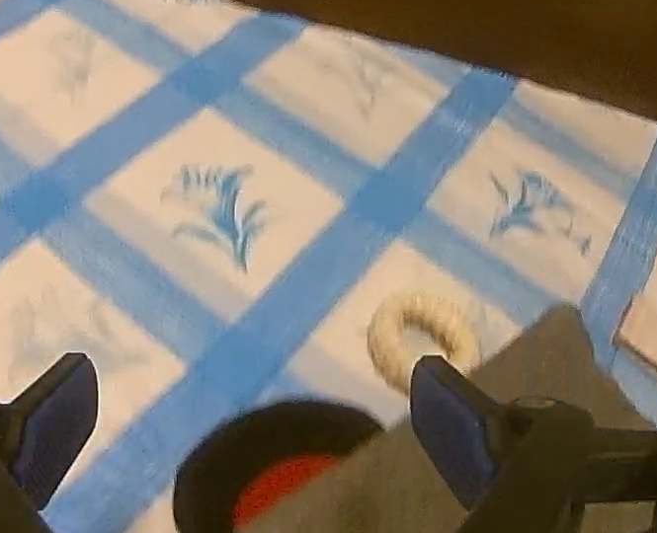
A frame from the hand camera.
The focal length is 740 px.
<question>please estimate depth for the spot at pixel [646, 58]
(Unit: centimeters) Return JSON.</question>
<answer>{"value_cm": 39.7}</answer>
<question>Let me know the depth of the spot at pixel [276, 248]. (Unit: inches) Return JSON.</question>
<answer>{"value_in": 12.8}</answer>
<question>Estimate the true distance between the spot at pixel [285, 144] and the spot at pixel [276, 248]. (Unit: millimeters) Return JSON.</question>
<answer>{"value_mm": 62}</answer>
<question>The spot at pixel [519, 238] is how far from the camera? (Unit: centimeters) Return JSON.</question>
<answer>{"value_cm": 35.7}</answer>
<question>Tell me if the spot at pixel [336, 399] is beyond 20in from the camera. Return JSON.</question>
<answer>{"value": false}</answer>
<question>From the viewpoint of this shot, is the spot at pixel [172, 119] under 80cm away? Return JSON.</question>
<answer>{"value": true}</answer>
